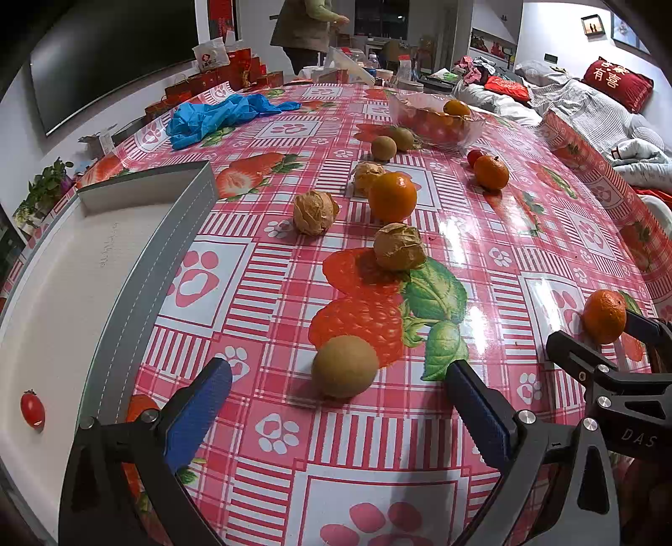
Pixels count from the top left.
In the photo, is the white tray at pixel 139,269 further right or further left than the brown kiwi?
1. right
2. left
2.
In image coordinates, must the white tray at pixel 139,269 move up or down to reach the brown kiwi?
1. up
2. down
2.
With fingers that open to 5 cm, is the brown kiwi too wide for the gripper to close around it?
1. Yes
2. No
2.
